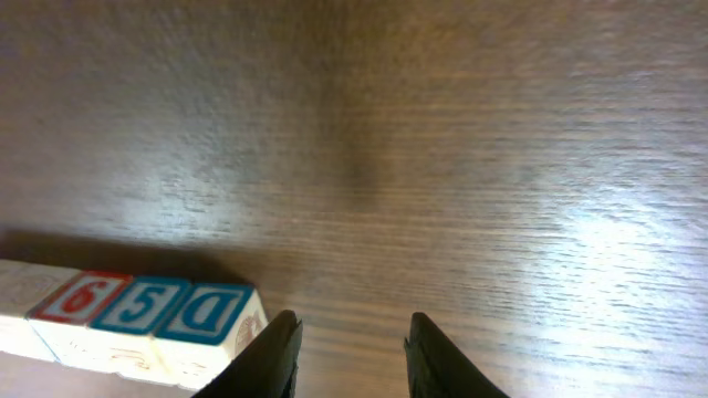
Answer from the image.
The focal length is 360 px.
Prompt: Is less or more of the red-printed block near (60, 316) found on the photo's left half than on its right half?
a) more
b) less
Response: a

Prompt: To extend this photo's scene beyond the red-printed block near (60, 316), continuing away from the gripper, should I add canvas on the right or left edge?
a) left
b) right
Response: a

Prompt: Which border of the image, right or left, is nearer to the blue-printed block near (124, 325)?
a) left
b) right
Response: a

